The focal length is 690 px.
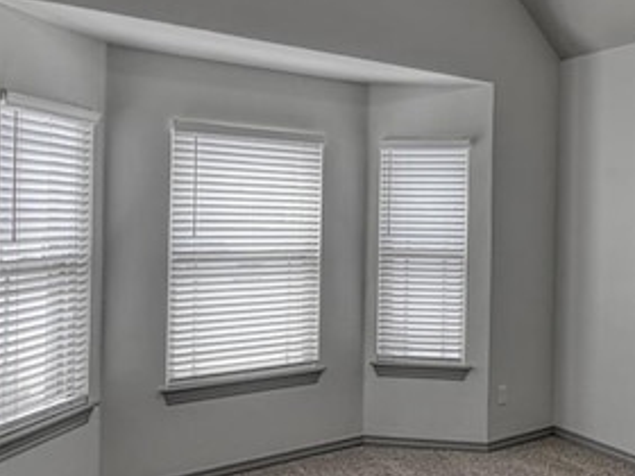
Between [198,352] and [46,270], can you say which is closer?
[46,270]

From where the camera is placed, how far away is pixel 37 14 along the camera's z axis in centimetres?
330

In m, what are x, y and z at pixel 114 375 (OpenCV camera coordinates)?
(-1.01, 0.71, 3.98)

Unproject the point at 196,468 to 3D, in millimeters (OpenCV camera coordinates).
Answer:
(-625, 1269, 4162)

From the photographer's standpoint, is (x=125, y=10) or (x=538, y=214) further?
(x=538, y=214)

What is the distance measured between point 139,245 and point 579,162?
8.88 feet

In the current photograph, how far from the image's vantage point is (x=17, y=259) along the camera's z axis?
10.9 ft

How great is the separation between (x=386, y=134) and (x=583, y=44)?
1.42 meters

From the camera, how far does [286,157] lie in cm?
434

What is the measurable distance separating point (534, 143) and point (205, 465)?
2777 millimetres

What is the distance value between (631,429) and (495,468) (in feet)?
2.83

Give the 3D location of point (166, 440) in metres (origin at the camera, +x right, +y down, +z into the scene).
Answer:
(-0.77, 1.09, 4.10)

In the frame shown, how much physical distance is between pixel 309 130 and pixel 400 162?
0.62m

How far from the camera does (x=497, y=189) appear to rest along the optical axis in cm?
428

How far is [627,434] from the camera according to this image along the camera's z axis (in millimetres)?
4001

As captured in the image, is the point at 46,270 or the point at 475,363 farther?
the point at 475,363

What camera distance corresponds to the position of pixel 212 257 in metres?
4.18

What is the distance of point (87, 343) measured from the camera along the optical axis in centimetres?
380

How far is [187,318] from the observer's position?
4144 mm

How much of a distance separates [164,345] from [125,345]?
0.19 meters

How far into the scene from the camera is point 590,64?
4190mm
